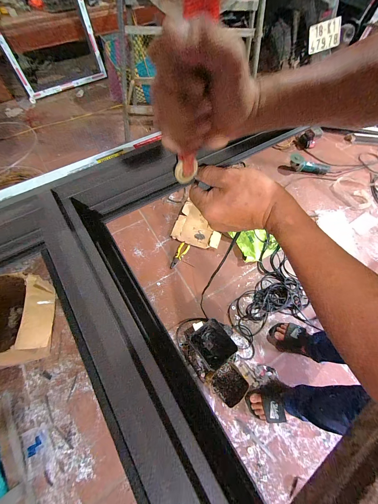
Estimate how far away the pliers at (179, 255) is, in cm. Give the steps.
Opposite edges: (184, 242), (171, 269)
Real span across the view ~ 16.7 cm
Span in the image = sqrt((184 - 171)**2 + (269 - 242)**2) = 30 px
Focal length ~ 210 px
Depth = focal length * real span / span in the image = 210 * 16.7 / 30 = 116.9 cm
